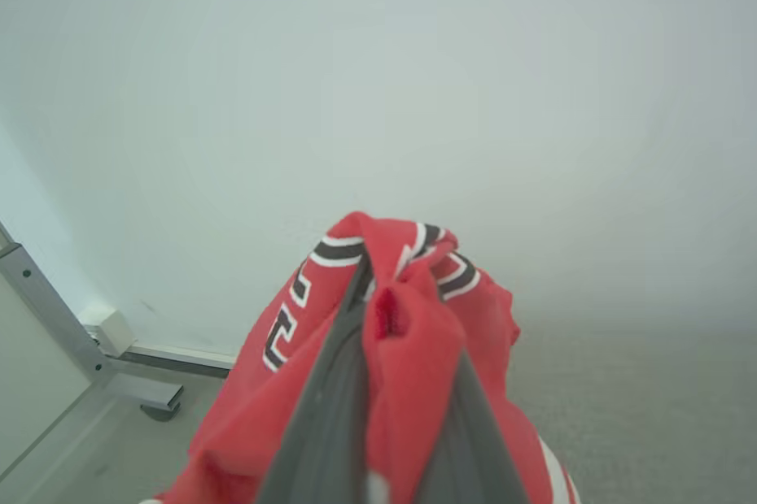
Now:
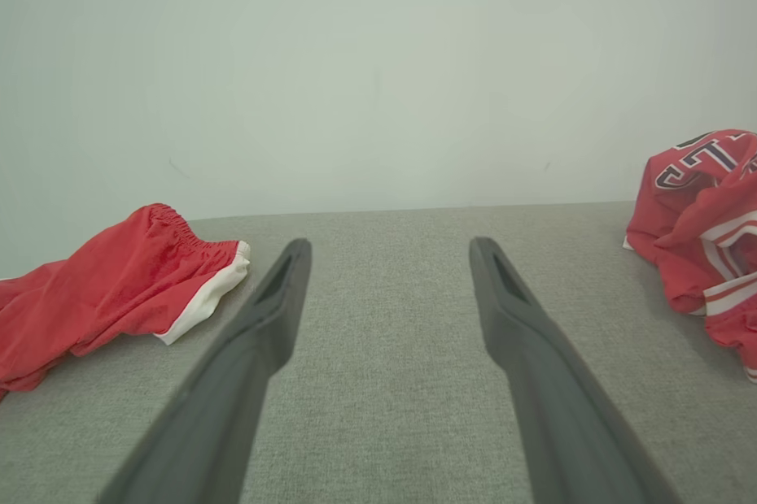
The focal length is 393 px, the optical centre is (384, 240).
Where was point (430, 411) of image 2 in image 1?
out of view
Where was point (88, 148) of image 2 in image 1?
[241, 236]
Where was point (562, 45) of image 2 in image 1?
out of view
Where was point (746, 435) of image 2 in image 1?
out of view
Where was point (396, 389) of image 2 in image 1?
out of view
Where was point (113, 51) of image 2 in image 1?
[272, 133]
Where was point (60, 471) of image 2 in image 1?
out of view
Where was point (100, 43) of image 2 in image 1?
[258, 124]
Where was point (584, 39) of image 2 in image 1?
out of view
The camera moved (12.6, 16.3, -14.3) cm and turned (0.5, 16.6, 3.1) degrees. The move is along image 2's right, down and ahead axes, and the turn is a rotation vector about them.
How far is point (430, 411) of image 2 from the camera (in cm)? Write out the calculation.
In image 1: out of view, so can't triangulate
Depth ≈ 23.3 cm
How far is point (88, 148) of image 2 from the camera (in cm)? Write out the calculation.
In image 1: (241, 236)
Lens distortion: too large to triangulate
Depth ≈ 61.9 cm
